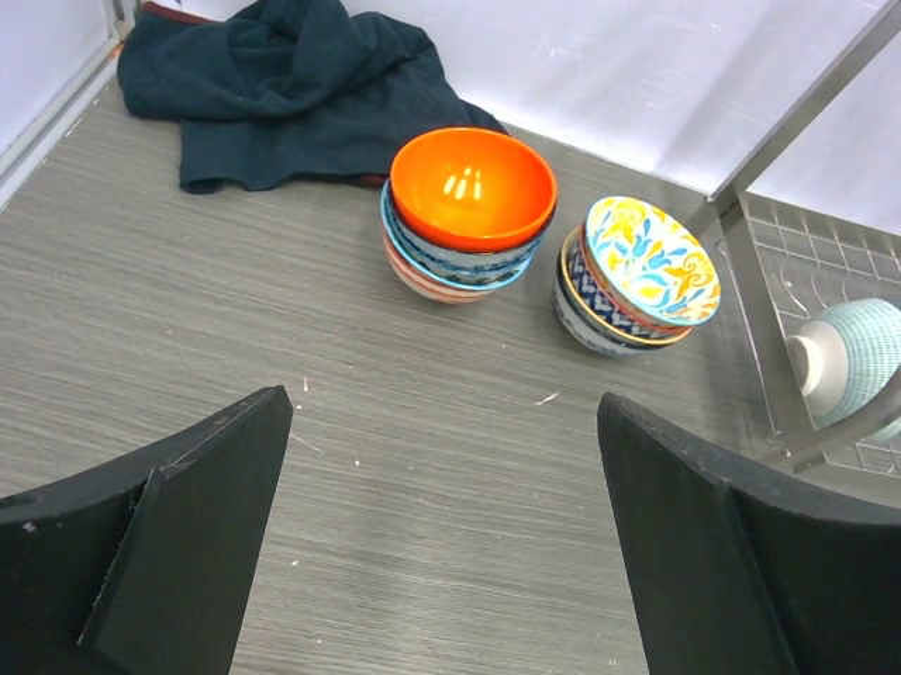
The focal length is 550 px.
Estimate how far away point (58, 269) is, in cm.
38.2
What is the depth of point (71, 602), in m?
0.064
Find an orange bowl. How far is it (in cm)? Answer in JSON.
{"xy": [473, 190], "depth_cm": 39.8}
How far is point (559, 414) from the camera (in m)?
0.434
